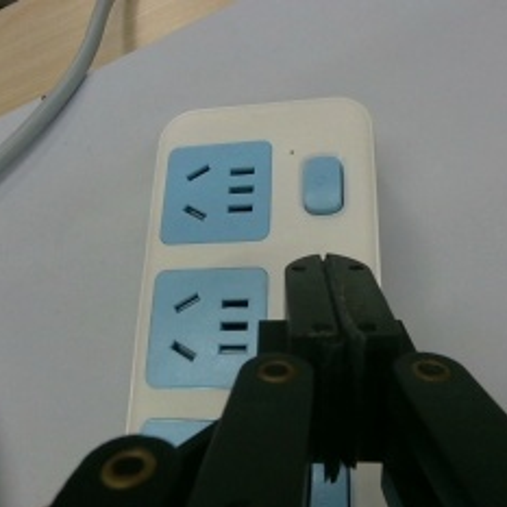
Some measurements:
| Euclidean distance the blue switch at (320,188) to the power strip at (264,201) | 0.017 metres |
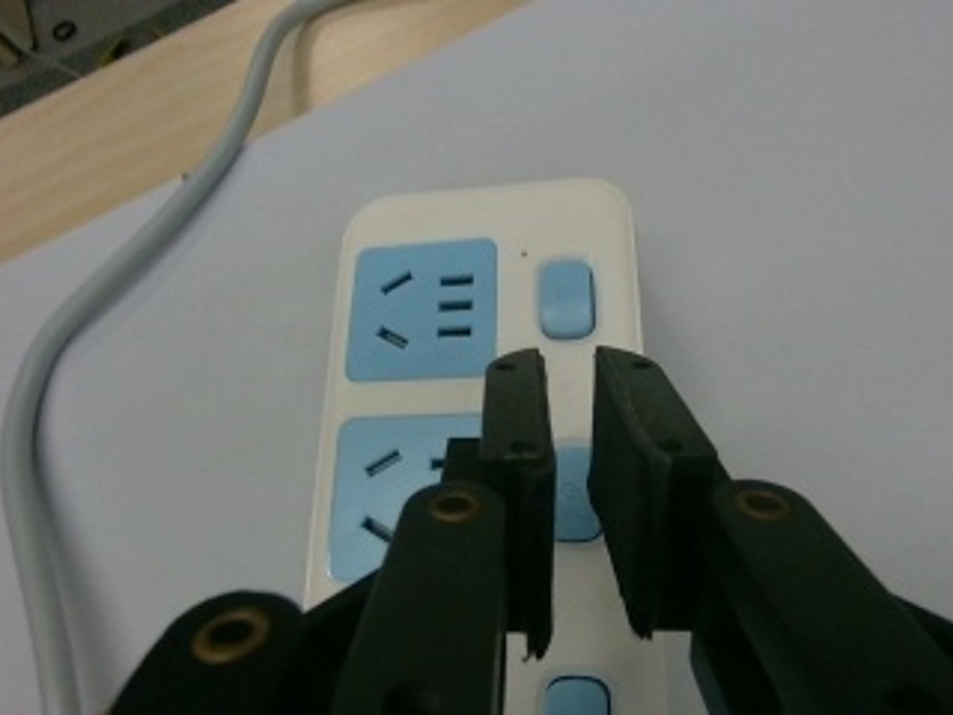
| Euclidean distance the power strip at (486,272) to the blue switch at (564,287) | 0.018 metres |
